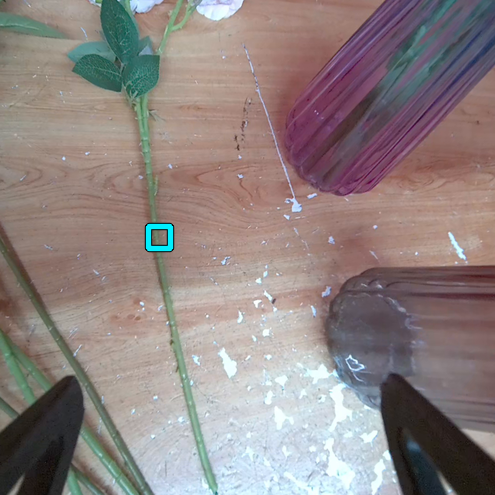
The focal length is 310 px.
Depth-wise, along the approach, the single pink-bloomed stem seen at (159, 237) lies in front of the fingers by 6.2 in.
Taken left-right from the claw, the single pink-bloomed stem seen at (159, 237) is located 2.2 in to the left.
